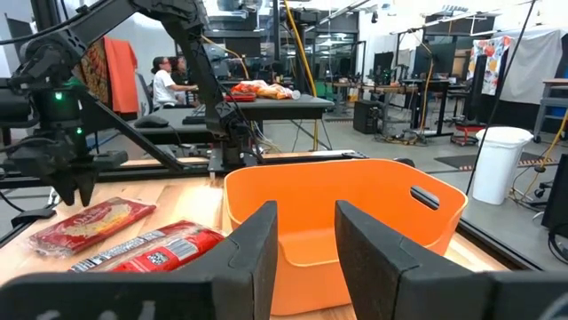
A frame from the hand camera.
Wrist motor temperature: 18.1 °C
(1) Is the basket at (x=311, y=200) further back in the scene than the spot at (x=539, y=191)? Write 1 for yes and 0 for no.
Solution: 0
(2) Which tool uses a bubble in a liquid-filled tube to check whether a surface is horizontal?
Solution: A spirit level
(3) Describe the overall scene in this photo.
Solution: A camera looks past dark gripper fingers at an orange bin and red packets on a wooden work surface, with a black robot arm at the left. Behind them is a large room with desks, equipment and cables. Two people are in the background on the left.
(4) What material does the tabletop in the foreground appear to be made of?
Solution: Light-coloured wood
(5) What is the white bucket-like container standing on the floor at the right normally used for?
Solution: Holding rubbish or other items
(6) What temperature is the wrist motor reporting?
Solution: The wrist motor is reporting 18.1 °C.
